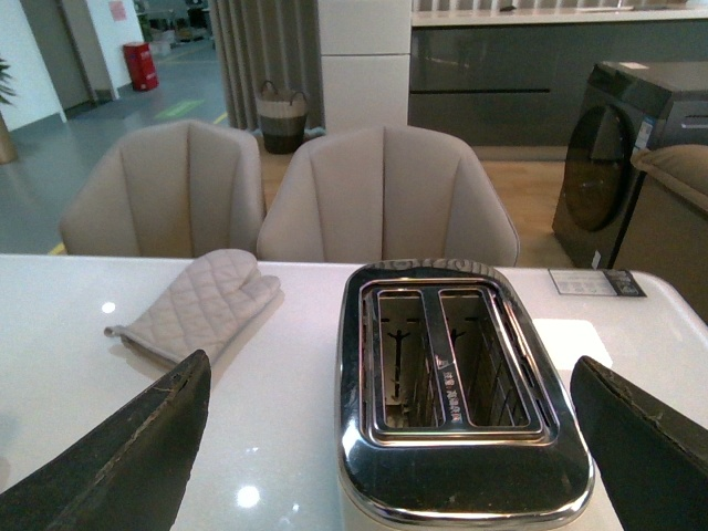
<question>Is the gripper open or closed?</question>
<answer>Open</answer>
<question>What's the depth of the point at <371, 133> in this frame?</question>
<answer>0.897 m</answer>
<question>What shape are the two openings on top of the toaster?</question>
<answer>Long rectangular slots</answer>
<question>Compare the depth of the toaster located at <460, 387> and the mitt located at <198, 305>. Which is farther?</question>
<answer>the mitt</answer>
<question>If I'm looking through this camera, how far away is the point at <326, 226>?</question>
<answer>0.897 m</answer>
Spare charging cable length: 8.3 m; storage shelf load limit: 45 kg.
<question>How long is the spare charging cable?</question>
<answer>8.3 m</answer>
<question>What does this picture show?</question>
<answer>A shiny two-slot toaster and a quilted oven mitt sit on a white table, with two beige chairs, a dark front-loading machine and cabinets behind them.</answer>
